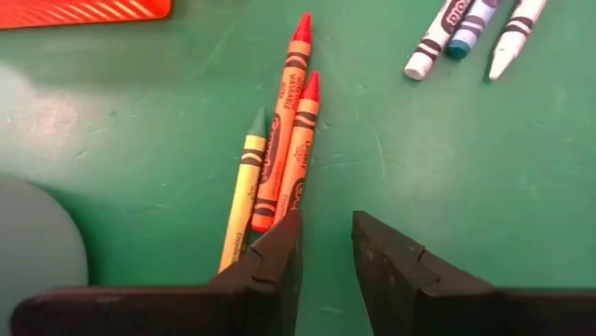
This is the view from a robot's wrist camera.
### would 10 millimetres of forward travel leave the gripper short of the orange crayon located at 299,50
yes

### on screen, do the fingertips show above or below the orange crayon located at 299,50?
The fingertips appear below the orange crayon located at 299,50 in the image.

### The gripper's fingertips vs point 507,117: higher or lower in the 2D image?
The gripper's fingertips are lower in the 2D image.

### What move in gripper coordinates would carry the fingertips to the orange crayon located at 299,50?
It's 1.1 centimetres left, 5.9 centimetres up and 3.4 centimetres forward.

